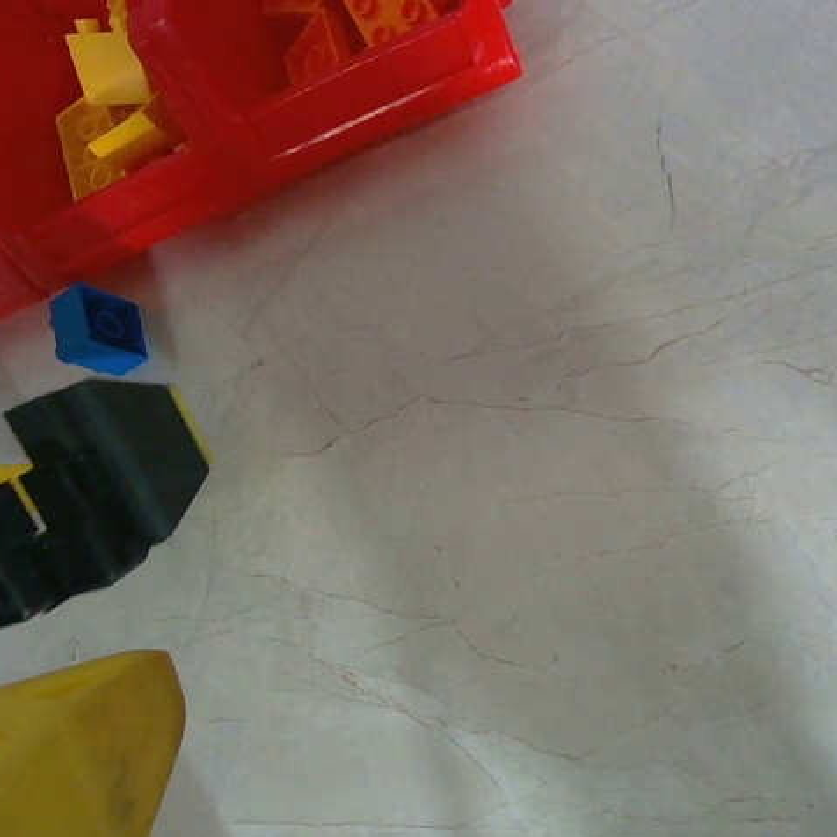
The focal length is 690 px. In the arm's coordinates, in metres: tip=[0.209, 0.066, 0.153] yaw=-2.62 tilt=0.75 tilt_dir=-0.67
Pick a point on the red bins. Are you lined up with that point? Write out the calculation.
Red bins: pixel (403, 85)
Going straight down, the gripper lands at: (663, 624)
Gap right in the image: about -0.078 m
Gap up in the image: about 0.193 m
Image right, in the arm's axes = (cos(yaw), sin(yaw)) = (cos(-2.62), sin(-2.62)) = (-0.867, -0.498)
Image up, in the arm's axes = (-sin(yaw), cos(yaw)) = (0.498, -0.867)
Move = gap right * image right + gap up * image up = -0.078 * (-0.867, -0.498) + 0.193 * (0.498, -0.867) = (0.164, -0.128) m
Goal = tip + move = (0.209, 0.066) + (0.164, -0.128) = (0.373, -0.062) m
Distance to move = sqrt(0.164^2 + (-0.128)^2) = 0.208 m
Lined up (within 0.02 m)? 0.208 >= 0.02, so no
